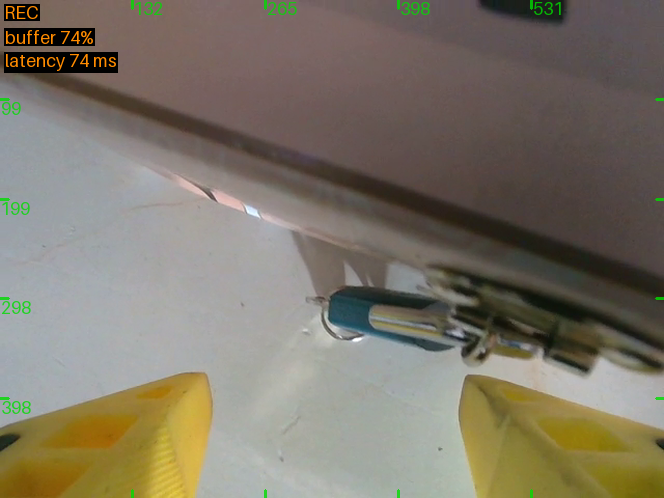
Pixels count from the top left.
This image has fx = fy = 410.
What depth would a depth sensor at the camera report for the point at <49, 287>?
Roughly 0.140 meters
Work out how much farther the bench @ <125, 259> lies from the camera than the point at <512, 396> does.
Roughly 0.059 meters
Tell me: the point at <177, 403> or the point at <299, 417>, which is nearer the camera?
The point at <177, 403>
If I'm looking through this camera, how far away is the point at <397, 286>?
Roughly 0.115 meters
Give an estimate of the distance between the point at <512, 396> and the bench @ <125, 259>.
Roughly 0.120 meters
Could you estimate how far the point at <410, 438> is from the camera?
Roughly 0.111 meters
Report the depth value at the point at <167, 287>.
Roughly 0.130 meters
